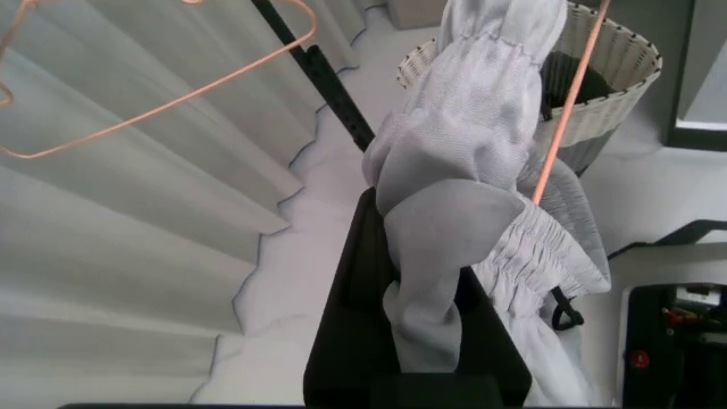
> Distance to the spot at x=245, y=207 exceeds distance to the spot at x=587, y=172 by how much?
0.205 m
> Pick the nearer of the spot at x=670, y=158 and the spot at x=285, y=331.
the spot at x=670, y=158
> what depth is the spot at x=59, y=209 at
0.858 m
